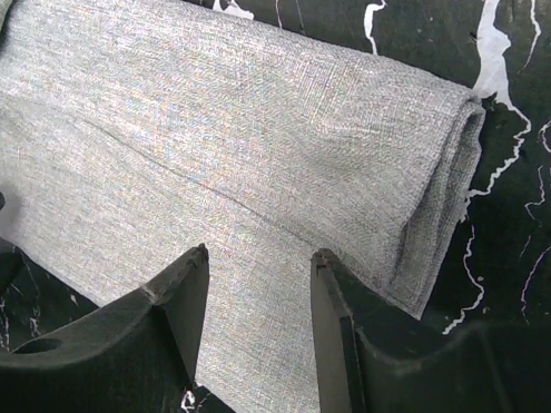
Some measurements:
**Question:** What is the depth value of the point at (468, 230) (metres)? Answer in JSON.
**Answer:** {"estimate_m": 0.153}

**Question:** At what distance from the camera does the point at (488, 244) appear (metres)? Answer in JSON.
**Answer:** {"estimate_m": 0.151}

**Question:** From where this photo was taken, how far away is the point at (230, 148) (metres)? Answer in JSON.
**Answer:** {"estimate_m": 0.181}

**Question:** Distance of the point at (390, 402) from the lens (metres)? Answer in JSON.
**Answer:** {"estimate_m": 0.050}

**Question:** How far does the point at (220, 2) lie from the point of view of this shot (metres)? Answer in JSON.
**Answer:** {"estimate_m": 0.181}

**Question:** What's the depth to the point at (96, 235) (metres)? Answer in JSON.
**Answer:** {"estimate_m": 0.247}

